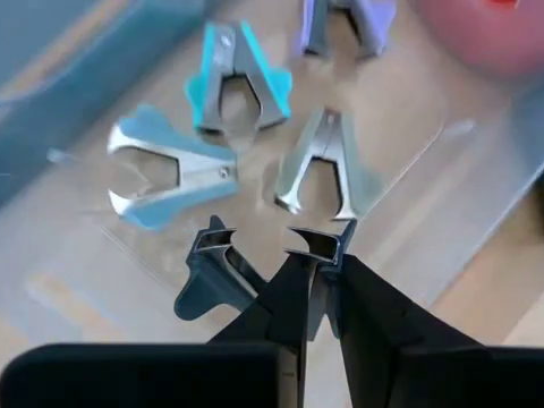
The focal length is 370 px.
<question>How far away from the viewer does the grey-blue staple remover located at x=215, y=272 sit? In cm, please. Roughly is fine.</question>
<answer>Close to 14 centimetres.</answer>
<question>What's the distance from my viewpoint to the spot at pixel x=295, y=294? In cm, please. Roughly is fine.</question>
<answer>8 centimetres from the camera.</answer>
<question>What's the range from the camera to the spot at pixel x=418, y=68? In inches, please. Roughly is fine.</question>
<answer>About 8 inches.</answer>
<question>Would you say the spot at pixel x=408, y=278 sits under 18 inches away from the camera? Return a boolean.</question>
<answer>True</answer>
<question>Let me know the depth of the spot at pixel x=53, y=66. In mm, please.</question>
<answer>171 millimetres, roughly.</answer>
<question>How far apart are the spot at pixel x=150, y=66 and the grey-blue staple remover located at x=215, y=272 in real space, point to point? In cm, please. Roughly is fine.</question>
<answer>approx 11 centimetres</answer>
